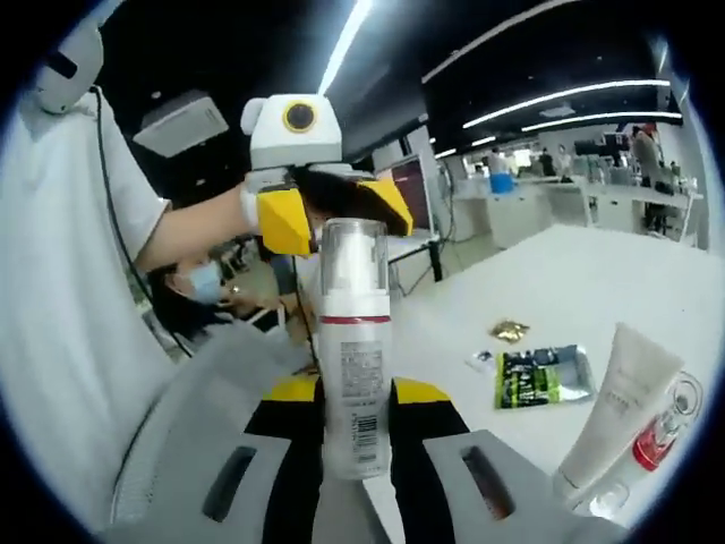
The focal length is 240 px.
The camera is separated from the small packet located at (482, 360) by 336 mm.
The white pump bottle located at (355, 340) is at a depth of 88 mm.
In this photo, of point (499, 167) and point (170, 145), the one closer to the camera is point (170, 145).
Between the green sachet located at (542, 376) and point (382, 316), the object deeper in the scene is the green sachet located at (542, 376).
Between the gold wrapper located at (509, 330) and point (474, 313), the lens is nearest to the gold wrapper located at (509, 330).
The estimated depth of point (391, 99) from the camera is 501 mm.
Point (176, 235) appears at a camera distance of 254 mm.
